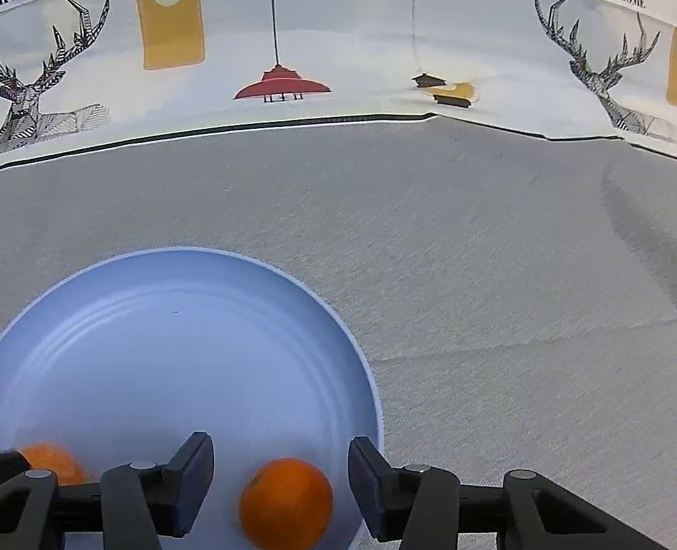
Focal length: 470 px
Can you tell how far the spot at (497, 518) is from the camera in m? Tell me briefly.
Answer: In camera coordinates, the spot at (497, 518) has a depth of 0.084 m.
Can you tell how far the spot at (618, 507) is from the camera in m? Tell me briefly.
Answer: In camera coordinates, the spot at (618, 507) has a depth of 0.191 m.
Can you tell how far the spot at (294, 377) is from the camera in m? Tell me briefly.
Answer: In camera coordinates, the spot at (294, 377) has a depth of 0.220 m.
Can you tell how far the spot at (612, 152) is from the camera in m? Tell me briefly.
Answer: In camera coordinates, the spot at (612, 152) has a depth of 0.384 m.
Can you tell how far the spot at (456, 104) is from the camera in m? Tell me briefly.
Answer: In camera coordinates, the spot at (456, 104) has a depth of 0.378 m.
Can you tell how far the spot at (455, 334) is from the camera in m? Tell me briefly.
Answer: In camera coordinates, the spot at (455, 334) has a depth of 0.251 m.
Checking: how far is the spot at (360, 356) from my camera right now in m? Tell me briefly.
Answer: Relative to the camera, the spot at (360, 356) sits at a depth of 0.207 m.
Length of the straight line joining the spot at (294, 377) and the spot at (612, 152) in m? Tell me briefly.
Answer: The spot at (294, 377) and the spot at (612, 152) sit about 0.365 m from each other.
